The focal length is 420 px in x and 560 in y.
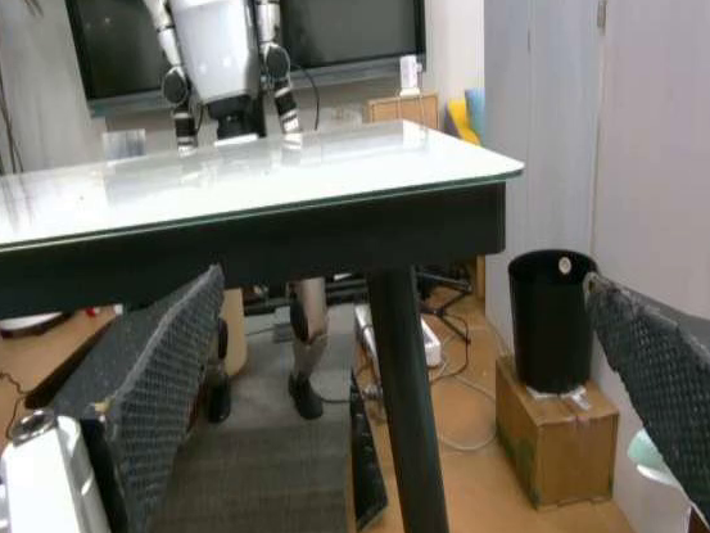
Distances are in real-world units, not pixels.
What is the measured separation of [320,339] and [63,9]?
2.310m

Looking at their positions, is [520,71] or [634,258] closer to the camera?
[634,258]

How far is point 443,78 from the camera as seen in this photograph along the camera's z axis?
2.451 meters

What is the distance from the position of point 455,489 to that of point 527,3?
1140 mm

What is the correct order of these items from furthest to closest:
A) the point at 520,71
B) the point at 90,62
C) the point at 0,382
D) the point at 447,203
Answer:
the point at 90,62 > the point at 0,382 > the point at 520,71 > the point at 447,203

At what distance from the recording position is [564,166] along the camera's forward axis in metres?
1.165

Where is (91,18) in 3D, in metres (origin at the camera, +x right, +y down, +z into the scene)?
(-1.433, -1.011, 2.253)

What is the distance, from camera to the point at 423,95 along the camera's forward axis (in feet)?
7.405

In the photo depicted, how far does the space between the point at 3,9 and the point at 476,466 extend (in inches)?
118.73

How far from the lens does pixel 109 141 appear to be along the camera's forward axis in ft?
6.779

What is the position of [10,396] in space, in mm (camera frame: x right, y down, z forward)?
(-1510, 427, 1804)

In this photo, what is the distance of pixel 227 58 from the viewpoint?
1.054 meters

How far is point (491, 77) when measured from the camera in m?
1.657

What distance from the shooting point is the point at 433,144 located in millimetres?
446

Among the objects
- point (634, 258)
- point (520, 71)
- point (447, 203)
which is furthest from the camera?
point (520, 71)

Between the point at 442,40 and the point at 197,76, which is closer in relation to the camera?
the point at 197,76

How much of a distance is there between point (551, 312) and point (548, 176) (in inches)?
15.76

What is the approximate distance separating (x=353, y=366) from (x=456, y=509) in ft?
1.797

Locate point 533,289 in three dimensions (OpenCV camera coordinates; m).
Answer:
(0.444, 0.042, 1.019)

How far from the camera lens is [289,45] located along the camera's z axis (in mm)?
2313

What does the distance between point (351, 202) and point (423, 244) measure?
0.059 meters

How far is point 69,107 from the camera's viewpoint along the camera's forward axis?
8.071ft

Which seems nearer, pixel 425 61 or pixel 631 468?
pixel 631 468
